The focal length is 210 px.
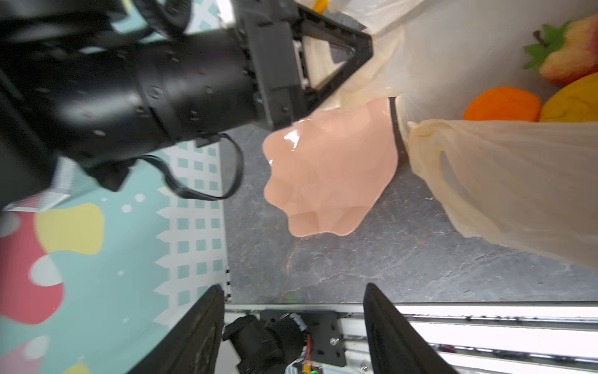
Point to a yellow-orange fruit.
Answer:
(572, 100)

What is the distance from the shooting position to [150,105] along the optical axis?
112 millimetres

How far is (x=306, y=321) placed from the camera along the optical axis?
1.228 feet

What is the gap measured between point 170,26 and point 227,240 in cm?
55.6

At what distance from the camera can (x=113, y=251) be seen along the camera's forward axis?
0.48 meters

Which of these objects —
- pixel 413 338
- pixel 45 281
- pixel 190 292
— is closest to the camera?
pixel 413 338

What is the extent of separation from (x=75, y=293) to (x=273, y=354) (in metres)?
0.43

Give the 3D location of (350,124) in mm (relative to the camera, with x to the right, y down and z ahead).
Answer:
(96, -87, 358)

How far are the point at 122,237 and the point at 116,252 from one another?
1.32 inches

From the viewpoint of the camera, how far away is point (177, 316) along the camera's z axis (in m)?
0.53

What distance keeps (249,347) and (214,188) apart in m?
0.51

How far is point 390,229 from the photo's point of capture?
1.014ft

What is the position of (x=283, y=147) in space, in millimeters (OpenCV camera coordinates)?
(-21, -60, 419)

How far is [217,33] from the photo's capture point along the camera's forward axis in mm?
121

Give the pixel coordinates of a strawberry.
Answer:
(563, 55)

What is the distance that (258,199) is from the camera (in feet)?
1.71

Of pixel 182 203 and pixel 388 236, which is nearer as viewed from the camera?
pixel 388 236

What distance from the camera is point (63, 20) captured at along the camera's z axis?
92 mm

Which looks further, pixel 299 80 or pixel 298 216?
pixel 298 216
